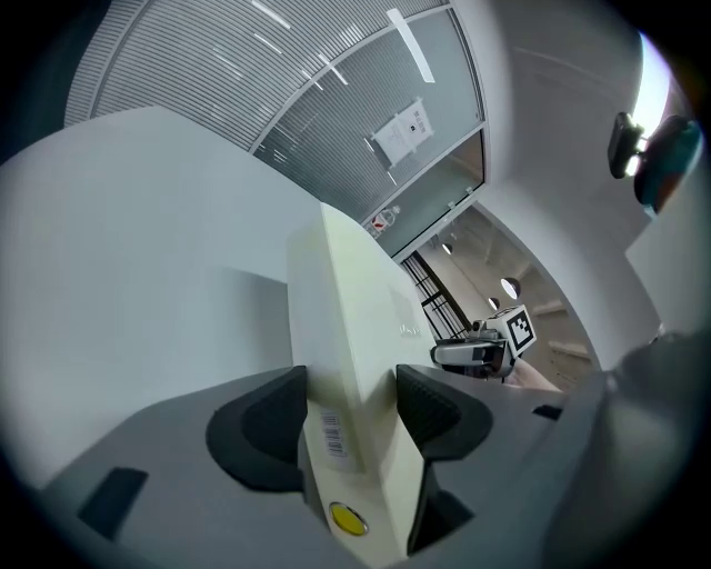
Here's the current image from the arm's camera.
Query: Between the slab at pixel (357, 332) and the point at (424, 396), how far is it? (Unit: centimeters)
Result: About 4.9cm, straight-line.
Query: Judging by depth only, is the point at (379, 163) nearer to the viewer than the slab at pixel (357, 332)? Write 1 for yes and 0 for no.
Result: 0
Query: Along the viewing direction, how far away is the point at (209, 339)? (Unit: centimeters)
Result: I'd say 10.4cm.
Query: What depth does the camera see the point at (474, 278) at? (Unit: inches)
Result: 148.2in from the camera.
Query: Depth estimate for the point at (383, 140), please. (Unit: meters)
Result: 0.968m.
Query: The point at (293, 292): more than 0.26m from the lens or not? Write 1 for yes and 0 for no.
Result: 0
